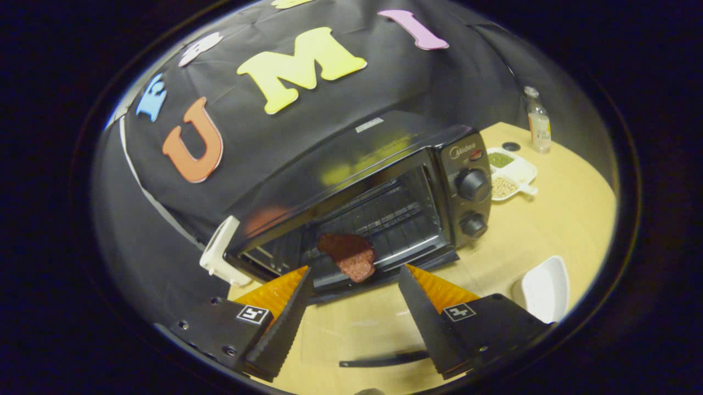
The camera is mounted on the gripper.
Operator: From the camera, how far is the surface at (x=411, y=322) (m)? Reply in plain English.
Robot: Maybe 0.168 meters.
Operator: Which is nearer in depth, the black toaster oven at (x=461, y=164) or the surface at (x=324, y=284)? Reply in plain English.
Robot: The black toaster oven at (x=461, y=164), it seems.
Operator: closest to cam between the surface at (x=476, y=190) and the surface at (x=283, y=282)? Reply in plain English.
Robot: That would be the surface at (x=283, y=282).
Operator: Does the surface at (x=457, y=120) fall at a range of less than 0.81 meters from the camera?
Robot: yep
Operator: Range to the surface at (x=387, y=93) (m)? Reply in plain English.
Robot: Depth: 0.441 meters.
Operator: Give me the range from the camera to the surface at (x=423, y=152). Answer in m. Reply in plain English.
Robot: Depth: 0.128 meters.
